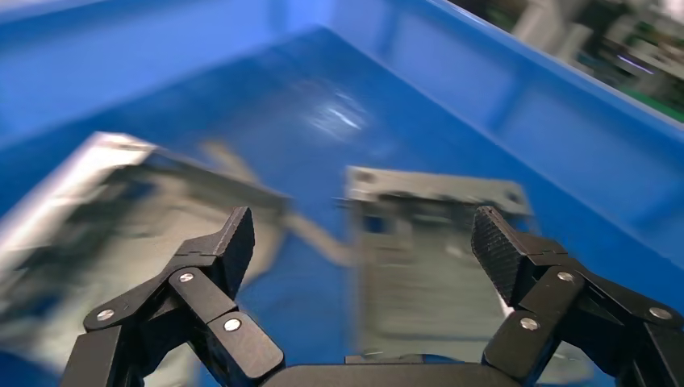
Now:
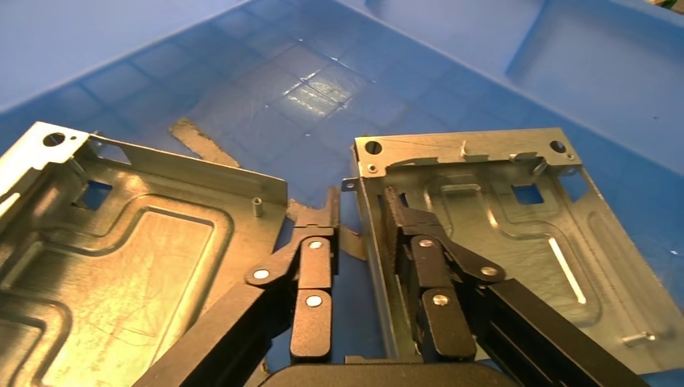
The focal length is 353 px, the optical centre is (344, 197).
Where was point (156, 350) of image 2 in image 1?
hidden
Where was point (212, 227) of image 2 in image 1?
hidden
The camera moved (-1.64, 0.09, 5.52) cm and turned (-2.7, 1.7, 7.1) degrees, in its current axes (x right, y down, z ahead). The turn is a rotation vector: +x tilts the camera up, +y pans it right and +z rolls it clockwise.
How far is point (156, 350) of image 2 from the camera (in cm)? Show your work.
In image 1: hidden, so can't triangulate
Estimated depth ≈ 17.2 cm
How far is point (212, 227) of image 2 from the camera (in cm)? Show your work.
In image 1: hidden, so can't triangulate
Estimated depth ≈ 21.2 cm
